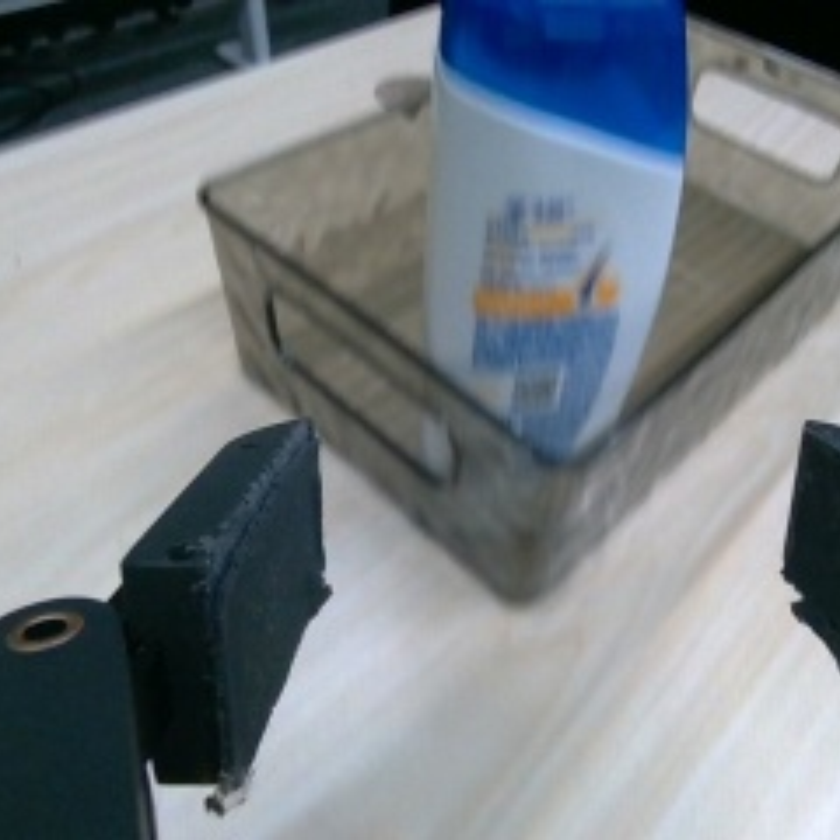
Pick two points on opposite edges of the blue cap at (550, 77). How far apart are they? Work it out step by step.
True size ≈ 4.2 cm
Endpoints: (467, 77), (684, 77)
Size in the image = 684 - 467 = 217 px
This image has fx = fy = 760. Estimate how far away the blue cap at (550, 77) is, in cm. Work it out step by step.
Depth = focal length · true size / size in the image = 760 · 4.2 / 217 = 14.7 cm
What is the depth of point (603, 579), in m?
0.247
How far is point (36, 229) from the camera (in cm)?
33.5
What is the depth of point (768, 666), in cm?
23.3
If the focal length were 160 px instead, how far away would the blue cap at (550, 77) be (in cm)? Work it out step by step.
Depth = focal length · true size / size in the image = 160 · 4.2 / 217 = 3.1 cm
